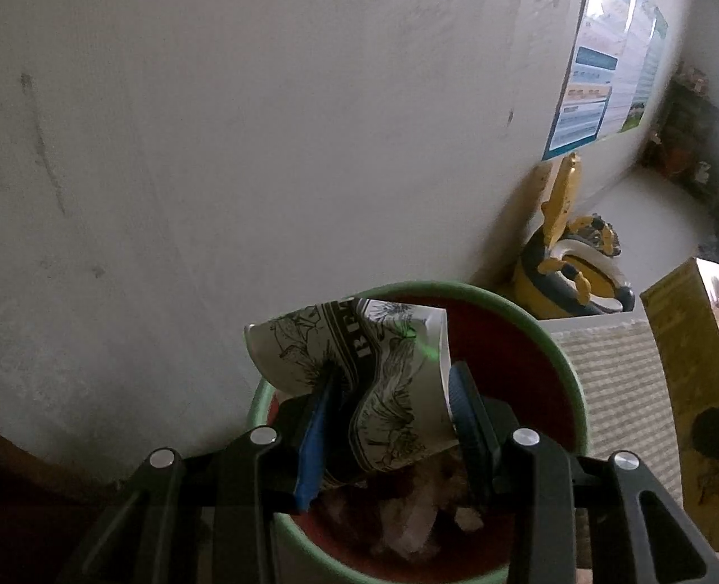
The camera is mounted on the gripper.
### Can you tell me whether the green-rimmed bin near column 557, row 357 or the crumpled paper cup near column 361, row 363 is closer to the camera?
The crumpled paper cup sits closer.

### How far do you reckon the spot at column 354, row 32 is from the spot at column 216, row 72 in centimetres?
My estimate is 12.9cm.

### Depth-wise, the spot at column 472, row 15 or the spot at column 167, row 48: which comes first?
The spot at column 167, row 48, I think.

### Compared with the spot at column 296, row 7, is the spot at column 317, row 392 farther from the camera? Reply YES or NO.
NO

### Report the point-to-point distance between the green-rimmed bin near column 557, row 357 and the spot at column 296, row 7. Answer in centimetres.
Just about 34.9cm.

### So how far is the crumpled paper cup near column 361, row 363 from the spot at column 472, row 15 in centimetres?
Roughly 41.5cm in a straight line.

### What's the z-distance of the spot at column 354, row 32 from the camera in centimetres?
Roughly 24.7cm from the viewpoint.

